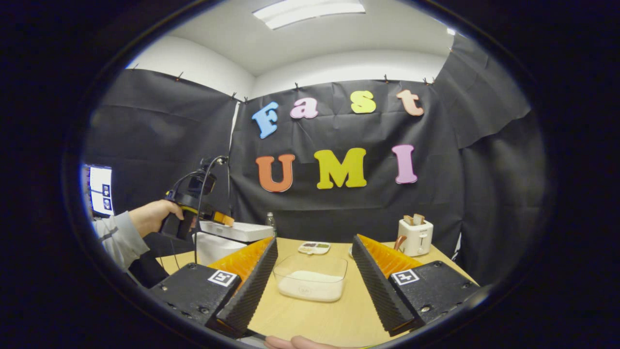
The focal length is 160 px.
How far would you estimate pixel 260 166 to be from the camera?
1.183 m

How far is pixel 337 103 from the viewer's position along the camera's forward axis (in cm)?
111.0

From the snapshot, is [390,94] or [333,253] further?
[390,94]

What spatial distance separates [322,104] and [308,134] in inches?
13.04

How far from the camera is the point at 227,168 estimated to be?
1201 millimetres

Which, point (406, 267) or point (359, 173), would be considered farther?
point (359, 173)

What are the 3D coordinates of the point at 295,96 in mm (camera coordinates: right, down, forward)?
(-144, -828, 1220)

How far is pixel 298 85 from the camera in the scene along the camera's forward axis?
4.186 feet

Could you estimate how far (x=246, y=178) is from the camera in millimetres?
1204

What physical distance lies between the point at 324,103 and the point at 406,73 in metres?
1.016

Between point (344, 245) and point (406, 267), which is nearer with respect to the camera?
point (406, 267)

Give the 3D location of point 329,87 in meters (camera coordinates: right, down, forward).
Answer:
(0.155, -0.884, 1.144)

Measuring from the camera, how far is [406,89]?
0.948m

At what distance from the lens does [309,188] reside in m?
1.101

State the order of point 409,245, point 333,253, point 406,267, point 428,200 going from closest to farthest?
1. point 406,267
2. point 409,245
3. point 333,253
4. point 428,200

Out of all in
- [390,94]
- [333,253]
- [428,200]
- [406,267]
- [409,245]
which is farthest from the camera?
[390,94]

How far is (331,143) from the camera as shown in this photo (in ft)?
3.567

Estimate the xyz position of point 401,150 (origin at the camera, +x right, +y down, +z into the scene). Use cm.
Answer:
(62.1, -21.5, 94.3)

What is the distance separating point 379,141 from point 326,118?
445 millimetres

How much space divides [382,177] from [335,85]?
965 millimetres

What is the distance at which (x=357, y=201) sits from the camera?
3.370 feet

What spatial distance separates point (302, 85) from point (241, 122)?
706 mm

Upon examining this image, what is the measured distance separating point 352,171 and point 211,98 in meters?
1.411
